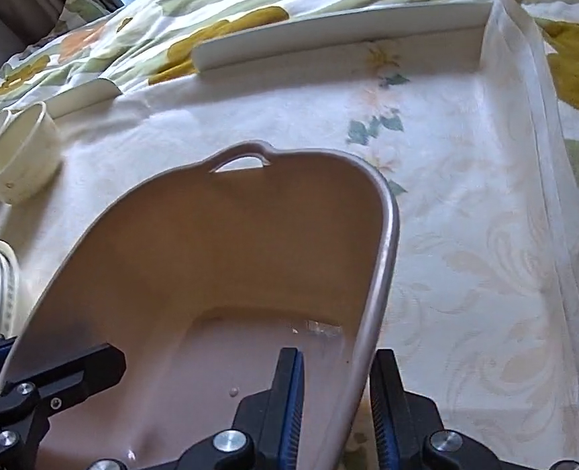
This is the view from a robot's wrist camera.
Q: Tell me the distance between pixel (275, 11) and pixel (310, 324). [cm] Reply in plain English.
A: Between pixel (275, 11) and pixel (310, 324), the distance is 77.8 centimeters.
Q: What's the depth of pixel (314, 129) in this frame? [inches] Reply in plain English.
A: Looking through the camera, pixel (314, 129) is about 10.8 inches away.
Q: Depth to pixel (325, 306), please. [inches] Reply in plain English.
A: From the viewpoint of this photo, pixel (325, 306) is 6.6 inches away.
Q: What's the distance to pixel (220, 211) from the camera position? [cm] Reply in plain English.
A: Measured from the camera, pixel (220, 211) is 18.1 centimeters away.
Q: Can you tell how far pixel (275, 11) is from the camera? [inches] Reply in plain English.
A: Pixel (275, 11) appears at a camera distance of 30.0 inches.
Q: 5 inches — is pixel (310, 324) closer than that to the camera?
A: no
